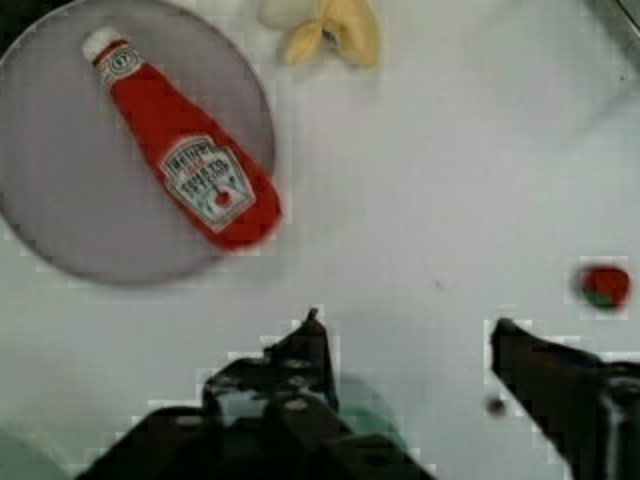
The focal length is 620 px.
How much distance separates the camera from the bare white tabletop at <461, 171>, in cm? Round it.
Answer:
54 cm
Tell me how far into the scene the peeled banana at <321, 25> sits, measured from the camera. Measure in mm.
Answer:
488 mm
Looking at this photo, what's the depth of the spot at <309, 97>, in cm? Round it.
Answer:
52 cm
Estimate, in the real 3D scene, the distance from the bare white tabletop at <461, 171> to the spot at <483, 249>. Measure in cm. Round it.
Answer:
7 cm
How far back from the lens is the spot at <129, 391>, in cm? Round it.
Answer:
51 cm
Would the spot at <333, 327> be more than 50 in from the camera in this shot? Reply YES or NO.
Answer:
NO
